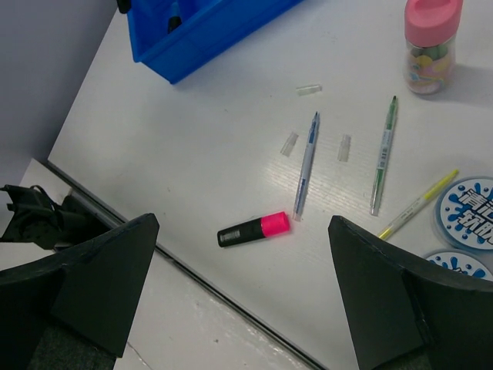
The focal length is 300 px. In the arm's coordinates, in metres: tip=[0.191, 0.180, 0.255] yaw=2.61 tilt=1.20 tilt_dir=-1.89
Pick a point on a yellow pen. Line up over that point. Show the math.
Yellow pen: at (418, 203)
Going straight down, the gripper lands at: (347, 248)
Gap right in the image ≈ 0.079 m
Gap up in the image ≈ 0.045 m
Image right, in the arm's axes = (cos(yaw), sin(yaw)) = (cos(2.61), sin(2.61)) = (-0.862, 0.507)
Image up, in the arm's axes = (-sin(yaw), cos(yaw)) = (-0.507, -0.862)
Move = gap right × image right + gap up × image up = 0.079 × (-0.862, 0.507) + 0.045 × (-0.507, -0.862) = (-0.091, 0.001) m
Target = tip + move = (0.191, 0.180) + (-0.091, 0.001) = (0.100, 0.181) m
Distance to move = √((-0.091)² + 0.001²) = 0.091 m
Lined up before the move (within 0.02 m)? 0.091 ≥ 0.02, so no
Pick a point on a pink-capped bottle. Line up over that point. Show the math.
Pink-capped bottle: at (431, 43)
Going straight down, the gripper lands at: (347, 248)
Gap right in the image ≈ 0.107 m
Gap up in the image ≈ 0.167 m
Image right, in the arm's axes = (cos(yaw), sin(yaw)) = (cos(2.61), sin(2.61)) = (-0.862, 0.507)
Image up, in the arm's axes = (-sin(yaw), cos(yaw)) = (-0.507, -0.862)
Move = gap right × image right + gap up × image up = 0.107 × (-0.862, 0.507) + 0.167 × (-0.507, -0.862) = (-0.177, -0.090) m
Target = tip + move = (0.191, 0.180) + (-0.177, -0.090) = (0.014, 0.090) m
Distance to move = √((-0.177)² + (-0.090)²) = 0.199 m
Lined up before the move (within 0.02 m)? 0.199 ≥ 0.02, so no
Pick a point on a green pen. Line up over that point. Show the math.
Green pen: at (383, 154)
Going straight down, the gripper lands at: (347, 248)
Gap right in the image ≈ 0.050 m
Gap up in the image ≈ 0.105 m
Image right, in the arm's axes = (cos(yaw), sin(yaw)) = (cos(2.61), sin(2.61)) = (-0.862, 0.507)
Image up, in the arm's axes = (-sin(yaw), cos(yaw)) = (-0.507, -0.862)
Move = gap right × image right + gap up × image up = 0.050 × (-0.862, 0.507) + 0.105 × (-0.507, -0.862) = (-0.096, -0.065) m
Target = tip + move = (0.191, 0.180) + (-0.096, -0.065) = (0.095, 0.115) m
Distance to move = √((-0.096)² + (-0.065)²) = 0.116 m
Lined up before the move (within 0.02 m)? 0.116 ≥ 0.02, so no
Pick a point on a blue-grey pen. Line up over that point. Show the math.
Blue-grey pen: at (306, 164)
Going straight down, the gripper lands at: (347, 248)
Gap right in the image ≈ -0.042 m
Gap up in the image ≈ 0.107 m
Image right, in the arm's axes = (cos(yaw), sin(yaw)) = (cos(2.61), sin(2.61)) = (-0.862, 0.507)
Image up, in the arm's axes = (-sin(yaw), cos(yaw)) = (-0.507, -0.862)
Move = gap right × image right + gap up × image up = -0.042 × (-0.862, 0.507) + 0.107 × (-0.507, -0.862) = (-0.018, -0.114) m
Target = tip + move = (0.191, 0.180) + (-0.018, -0.114) = (0.173, 0.066) m
Distance to move = √((-0.018)² + (-0.114)²) = 0.115 m
Lined up before the move (within 0.02 m)? 0.115 ≥ 0.02, so no
